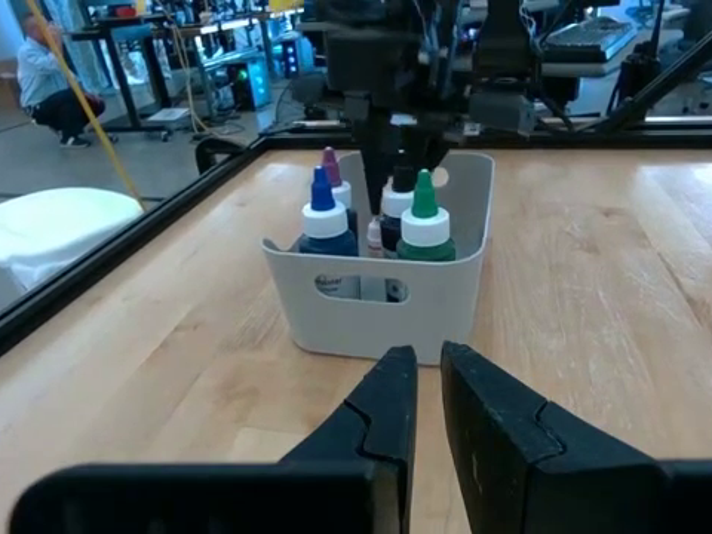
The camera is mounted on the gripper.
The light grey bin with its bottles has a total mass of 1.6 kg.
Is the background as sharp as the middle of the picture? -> No, it's a bit blurrier
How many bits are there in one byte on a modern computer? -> Eight
Please report the distance between the lens and the tray @ x=376, y=289. [centimeters] -> The tray @ x=376, y=289 has a depth from the camera of 29.5 centimeters.
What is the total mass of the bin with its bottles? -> 1.6 kg
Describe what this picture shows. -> A robot gripper points toward a light grey plastic bin holding several bottles with coloured tips on a wooden table, with another robot arm reaching in and a busy workspace behind.
Which one is more in the foreground, the spot at pixel x=125, y=60 or the spot at pixel x=67, y=417? -> In the comparison between the spot at pixel x=125, y=60 and the spot at pixel x=67, y=417, the closer to the camera is the spot at pixel x=67, y=417.
What depth would a depth sensor at the camera report for the spot at pixel x=623, y=49, in centimeters? -> Seen from the camera, the spot at pixel x=623, y=49 lies at a depth of 86.3 centimeters.
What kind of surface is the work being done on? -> A light wooden tabletop
